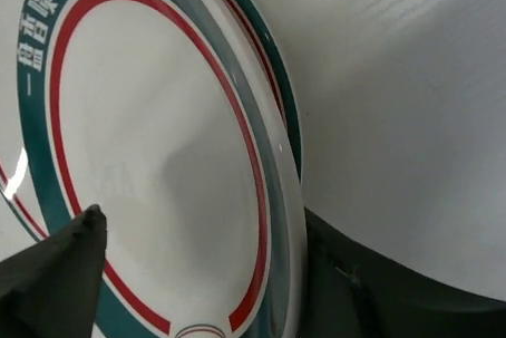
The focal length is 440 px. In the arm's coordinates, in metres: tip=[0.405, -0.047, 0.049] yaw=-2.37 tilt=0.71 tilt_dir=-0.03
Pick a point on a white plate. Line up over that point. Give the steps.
White plate: at (120, 94)
Going straight down, the gripper lands at: (235, 177)
Gap right in the image ≈ -0.059 m
Gap up in the image ≈ 0.027 m
Image right, in the arm's axes = (cos(yaw), sin(yaw)) = (cos(-2.37), sin(-2.37)) = (-0.717, -0.697)
Image up, in the arm's axes = (-sin(yaw), cos(yaw)) = (0.697, -0.717)
Move = gap right × image right + gap up × image up = -0.059 × (-0.717, -0.697) + 0.027 × (0.697, -0.717) = (0.061, 0.022) m
New position = tip + move = (0.405, -0.047) + (0.061, 0.022) = (0.466, -0.025) m
Length of the move = √(0.061² + 0.022²) = 0.065 m
Lined up before moving (within 0.02 m)? 0.065 ≥ 0.02, so no
